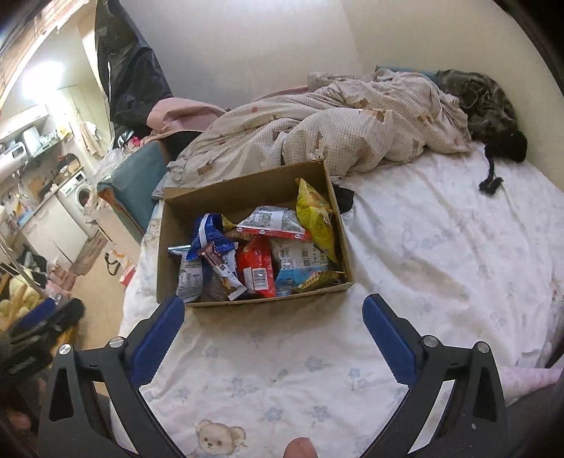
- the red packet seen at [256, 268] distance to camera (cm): 31.1
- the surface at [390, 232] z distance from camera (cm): 34.9
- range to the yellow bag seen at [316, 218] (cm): 26.7
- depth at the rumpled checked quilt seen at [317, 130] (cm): 50.5
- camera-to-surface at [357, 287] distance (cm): 31.0
